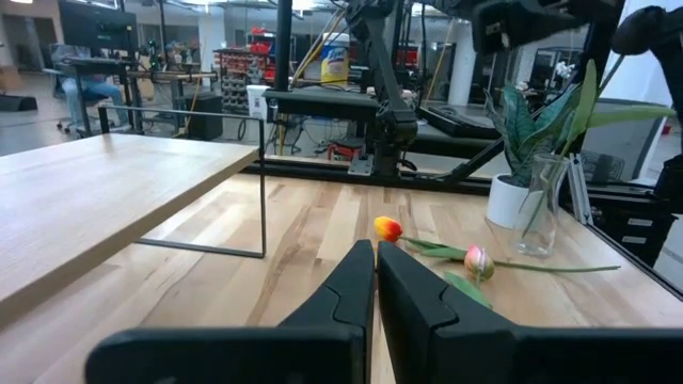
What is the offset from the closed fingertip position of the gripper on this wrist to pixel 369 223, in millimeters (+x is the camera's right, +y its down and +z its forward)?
(33, 30, 483)

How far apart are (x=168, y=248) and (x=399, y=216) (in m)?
0.381

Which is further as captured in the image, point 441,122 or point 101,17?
point 101,17

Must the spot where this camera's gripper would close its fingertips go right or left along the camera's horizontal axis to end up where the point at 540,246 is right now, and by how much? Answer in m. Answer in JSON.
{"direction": "right", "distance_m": 0.306}

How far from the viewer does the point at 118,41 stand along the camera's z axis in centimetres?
285.9

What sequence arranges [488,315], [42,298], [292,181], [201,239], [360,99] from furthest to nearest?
[360,99] > [292,181] > [201,239] > [42,298] > [488,315]

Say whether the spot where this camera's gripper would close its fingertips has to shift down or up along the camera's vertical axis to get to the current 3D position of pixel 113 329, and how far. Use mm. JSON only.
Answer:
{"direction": "down", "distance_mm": 112}

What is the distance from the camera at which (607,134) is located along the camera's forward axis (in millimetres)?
1934

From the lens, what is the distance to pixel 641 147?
1977mm

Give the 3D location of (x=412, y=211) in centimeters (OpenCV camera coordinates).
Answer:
(12.8, 3.2, 65.2)

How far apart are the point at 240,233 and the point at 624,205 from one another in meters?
0.831

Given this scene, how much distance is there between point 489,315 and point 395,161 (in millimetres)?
756

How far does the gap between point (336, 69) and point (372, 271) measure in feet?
4.818

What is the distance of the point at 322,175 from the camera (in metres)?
0.791

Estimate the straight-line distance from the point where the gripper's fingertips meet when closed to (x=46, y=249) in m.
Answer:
0.183

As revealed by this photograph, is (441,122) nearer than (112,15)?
Yes

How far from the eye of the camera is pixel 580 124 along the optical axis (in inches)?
19.71

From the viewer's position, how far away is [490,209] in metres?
0.658

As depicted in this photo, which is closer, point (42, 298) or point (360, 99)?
point (42, 298)

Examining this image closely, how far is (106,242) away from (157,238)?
33.5 cm

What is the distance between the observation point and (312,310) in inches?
2.48

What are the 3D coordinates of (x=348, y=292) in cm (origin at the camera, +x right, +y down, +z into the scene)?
(0.1, 2.0, 7.0)

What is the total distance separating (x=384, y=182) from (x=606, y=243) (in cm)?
42.6

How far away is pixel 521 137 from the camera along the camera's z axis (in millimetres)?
618

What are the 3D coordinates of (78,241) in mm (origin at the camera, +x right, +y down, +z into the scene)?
(-148, 26, 190)

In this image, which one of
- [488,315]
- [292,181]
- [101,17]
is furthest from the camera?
[101,17]

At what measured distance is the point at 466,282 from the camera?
1.465 feet
